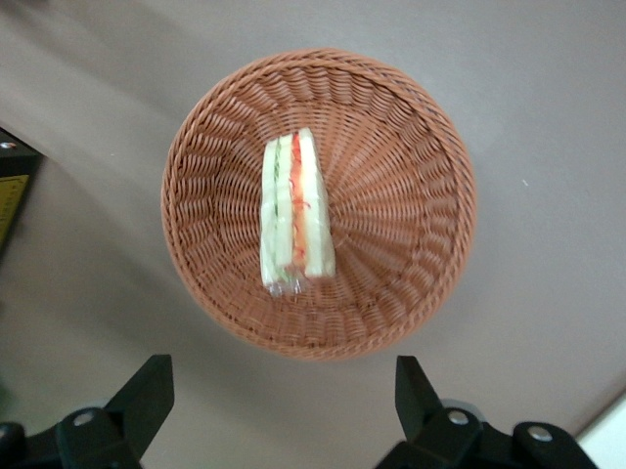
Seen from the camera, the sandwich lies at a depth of 316 mm.
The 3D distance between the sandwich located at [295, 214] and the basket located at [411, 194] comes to 129 mm.
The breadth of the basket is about 288 mm.
